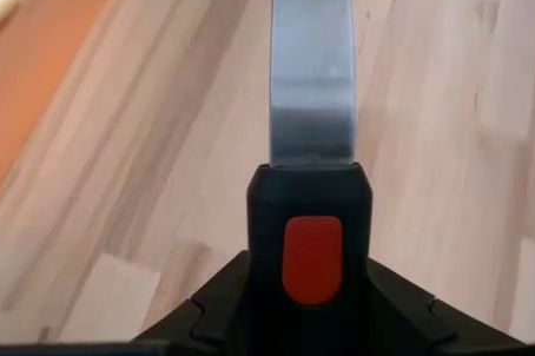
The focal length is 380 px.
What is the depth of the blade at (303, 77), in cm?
7.8
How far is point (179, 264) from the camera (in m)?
0.242
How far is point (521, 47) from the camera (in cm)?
32.2
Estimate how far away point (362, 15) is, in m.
0.311
